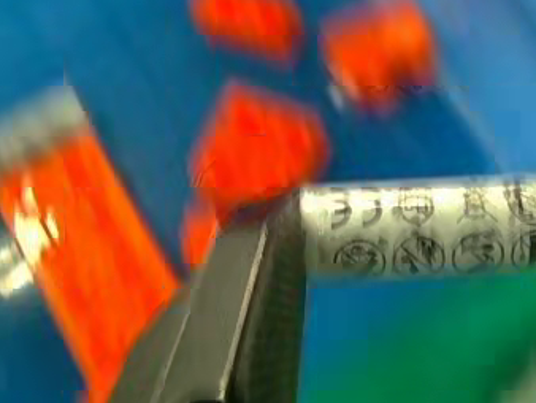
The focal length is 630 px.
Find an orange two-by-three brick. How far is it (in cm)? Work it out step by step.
Location: (102, 272)
Edge pixels: (45, 297), (160, 251)
Size in the image = √((160 − 45)² + (297 − 251)²) = 124 px
Real size ≈ 3.5 cm
Depth = focal length × real size ÷ size in the image = 630 × 3.5 ÷ 124 = 17.8 cm
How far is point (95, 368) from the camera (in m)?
0.172
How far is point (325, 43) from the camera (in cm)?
20.8
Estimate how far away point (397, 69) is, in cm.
20.4
